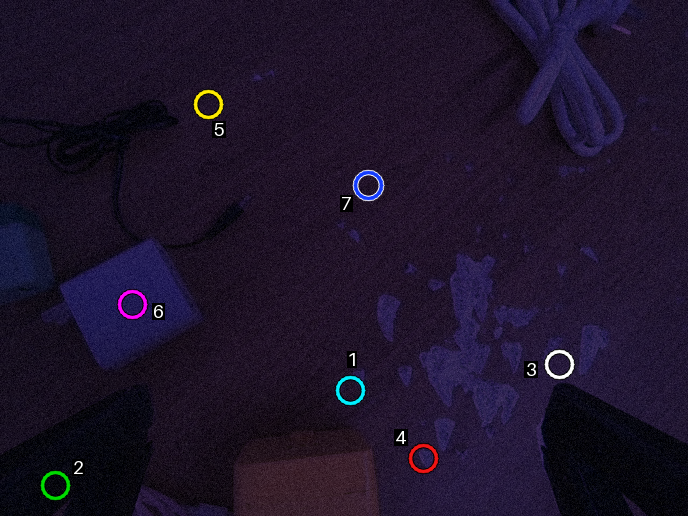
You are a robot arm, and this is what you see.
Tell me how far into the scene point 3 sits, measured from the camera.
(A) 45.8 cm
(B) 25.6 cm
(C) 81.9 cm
B
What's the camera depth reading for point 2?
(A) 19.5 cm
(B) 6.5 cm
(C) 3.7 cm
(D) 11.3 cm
B
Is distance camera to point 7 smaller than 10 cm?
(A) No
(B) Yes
A
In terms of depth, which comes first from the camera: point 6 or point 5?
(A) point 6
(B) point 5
A
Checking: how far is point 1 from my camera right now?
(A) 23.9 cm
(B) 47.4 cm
A
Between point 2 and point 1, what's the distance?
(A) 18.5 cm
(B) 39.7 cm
A
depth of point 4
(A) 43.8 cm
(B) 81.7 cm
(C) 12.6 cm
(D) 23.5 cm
D
